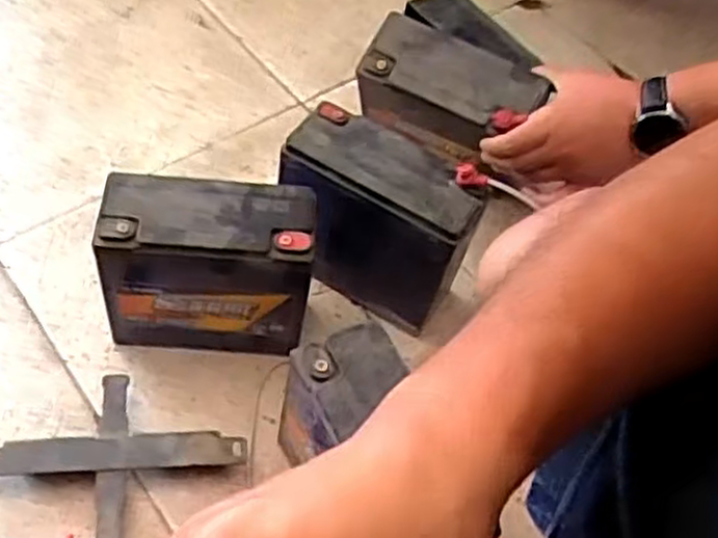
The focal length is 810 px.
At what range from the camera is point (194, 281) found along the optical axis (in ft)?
2.21

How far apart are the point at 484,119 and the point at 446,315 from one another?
0.20 meters

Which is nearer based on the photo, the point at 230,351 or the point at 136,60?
the point at 230,351

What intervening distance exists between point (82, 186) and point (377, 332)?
1.395 ft

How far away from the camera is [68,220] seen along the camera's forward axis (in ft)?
2.75

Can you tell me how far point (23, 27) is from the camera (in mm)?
1005

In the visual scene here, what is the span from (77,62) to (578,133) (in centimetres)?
61.2

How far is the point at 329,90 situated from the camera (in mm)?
1019

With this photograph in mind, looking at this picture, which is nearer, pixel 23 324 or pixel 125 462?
pixel 125 462

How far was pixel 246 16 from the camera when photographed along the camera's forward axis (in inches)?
41.93

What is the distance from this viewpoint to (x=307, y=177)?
70.2 cm

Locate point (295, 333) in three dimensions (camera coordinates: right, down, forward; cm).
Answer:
(-6.0, 6.0, 75.0)

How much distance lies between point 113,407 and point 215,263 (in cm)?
16.6

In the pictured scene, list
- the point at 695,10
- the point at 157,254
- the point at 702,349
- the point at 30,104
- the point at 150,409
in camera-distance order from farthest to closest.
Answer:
the point at 695,10 → the point at 30,104 → the point at 150,409 → the point at 157,254 → the point at 702,349

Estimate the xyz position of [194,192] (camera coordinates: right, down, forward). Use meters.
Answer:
(-0.138, -0.064, 0.665)

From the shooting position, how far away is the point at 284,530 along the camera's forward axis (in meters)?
0.22

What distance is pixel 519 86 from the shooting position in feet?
2.63

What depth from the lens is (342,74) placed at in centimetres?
102.5

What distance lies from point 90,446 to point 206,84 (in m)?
0.49

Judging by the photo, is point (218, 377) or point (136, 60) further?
point (136, 60)

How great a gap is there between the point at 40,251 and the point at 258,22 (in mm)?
442

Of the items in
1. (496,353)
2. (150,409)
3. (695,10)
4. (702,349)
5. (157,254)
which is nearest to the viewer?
(496,353)

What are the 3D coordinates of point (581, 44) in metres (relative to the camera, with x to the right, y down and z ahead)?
(0.305, -0.311, 1.140)
